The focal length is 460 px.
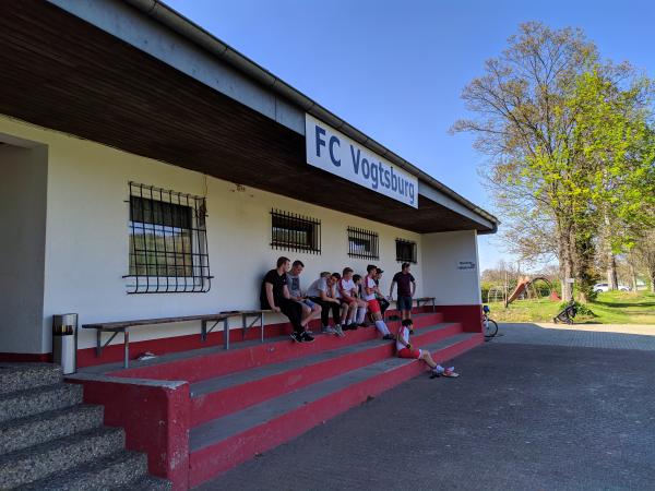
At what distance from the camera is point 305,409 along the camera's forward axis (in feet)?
16.4

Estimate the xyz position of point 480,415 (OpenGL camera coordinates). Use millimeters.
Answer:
(1879, -2079, -5590)

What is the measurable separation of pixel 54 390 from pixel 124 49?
9.02 feet

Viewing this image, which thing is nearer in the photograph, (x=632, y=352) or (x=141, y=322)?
(x=141, y=322)

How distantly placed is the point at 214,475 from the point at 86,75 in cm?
337

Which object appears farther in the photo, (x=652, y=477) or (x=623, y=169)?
(x=623, y=169)

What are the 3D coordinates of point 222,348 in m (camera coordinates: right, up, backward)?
(-1.38, -1.35, -5.99)

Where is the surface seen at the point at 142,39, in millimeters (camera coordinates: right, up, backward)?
(-1276, 1419, -3146)

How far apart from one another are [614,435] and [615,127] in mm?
18178

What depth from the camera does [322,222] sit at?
358 inches

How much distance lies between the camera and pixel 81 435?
11.4 feet

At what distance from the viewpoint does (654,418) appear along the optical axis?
17.6 feet

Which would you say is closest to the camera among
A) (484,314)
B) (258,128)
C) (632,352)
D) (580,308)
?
(258,128)

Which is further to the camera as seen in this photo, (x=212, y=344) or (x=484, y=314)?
(x=484, y=314)

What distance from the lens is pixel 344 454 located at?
14.1ft

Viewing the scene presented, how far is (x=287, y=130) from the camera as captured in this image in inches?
189

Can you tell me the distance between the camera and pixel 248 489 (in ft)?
11.7

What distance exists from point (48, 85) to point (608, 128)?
21.2 m

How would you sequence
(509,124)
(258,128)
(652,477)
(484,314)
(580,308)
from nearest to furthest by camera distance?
1. (652,477)
2. (258,128)
3. (484,314)
4. (580,308)
5. (509,124)

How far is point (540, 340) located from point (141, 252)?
1074 centimetres

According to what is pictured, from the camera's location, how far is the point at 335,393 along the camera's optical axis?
564cm

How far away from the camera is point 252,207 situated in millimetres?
7352

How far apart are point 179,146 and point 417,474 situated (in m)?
4.21
